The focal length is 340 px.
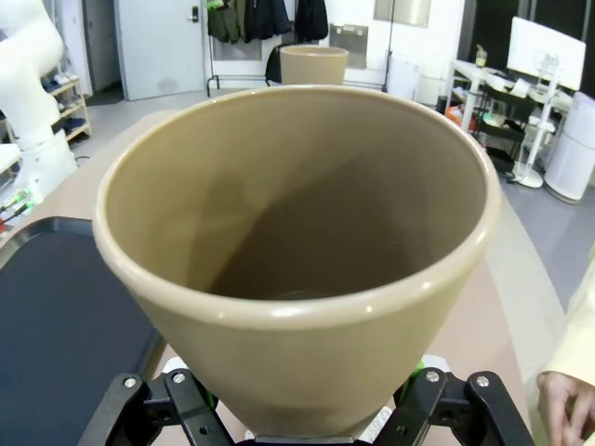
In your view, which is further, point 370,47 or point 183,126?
point 370,47

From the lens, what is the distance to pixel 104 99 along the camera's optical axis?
12.279 feet

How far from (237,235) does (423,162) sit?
7.1 cm

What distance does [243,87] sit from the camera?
3656mm

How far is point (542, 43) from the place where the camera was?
1.685m

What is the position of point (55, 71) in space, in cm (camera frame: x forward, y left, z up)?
(240.7, 241.6, 161.1)

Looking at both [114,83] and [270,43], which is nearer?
[270,43]

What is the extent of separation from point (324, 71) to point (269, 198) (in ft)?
1.034

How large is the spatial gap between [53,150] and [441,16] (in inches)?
148.02

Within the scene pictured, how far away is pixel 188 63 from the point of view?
344.4 cm

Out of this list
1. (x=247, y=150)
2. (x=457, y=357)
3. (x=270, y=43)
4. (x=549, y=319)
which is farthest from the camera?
(x=270, y=43)

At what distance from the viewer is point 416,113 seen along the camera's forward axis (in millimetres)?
89

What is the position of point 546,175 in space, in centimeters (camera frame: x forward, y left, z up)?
(223.8, -203.3, 48.9)

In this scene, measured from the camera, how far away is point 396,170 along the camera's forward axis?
0.337ft

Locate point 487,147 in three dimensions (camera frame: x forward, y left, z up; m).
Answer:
(2.318, -1.476, 0.686)

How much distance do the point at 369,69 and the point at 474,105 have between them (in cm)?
149.0

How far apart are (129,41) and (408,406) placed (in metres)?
4.383

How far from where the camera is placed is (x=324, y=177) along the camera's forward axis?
119 mm

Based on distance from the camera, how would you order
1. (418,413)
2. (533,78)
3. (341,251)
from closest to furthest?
1. (418,413)
2. (341,251)
3. (533,78)

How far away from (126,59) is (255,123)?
4355 mm

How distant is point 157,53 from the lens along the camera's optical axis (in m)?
3.318

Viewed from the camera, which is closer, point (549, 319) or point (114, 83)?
point (549, 319)

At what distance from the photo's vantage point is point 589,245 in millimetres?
1692
